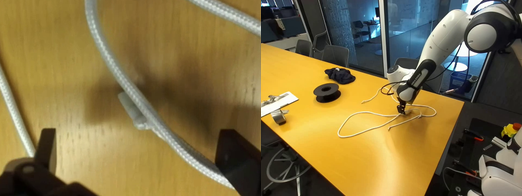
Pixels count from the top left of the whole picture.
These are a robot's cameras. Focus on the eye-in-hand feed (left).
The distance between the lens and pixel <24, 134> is 19.6cm.
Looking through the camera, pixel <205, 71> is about 17.4cm away.
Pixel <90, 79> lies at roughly 18.5cm from the camera.
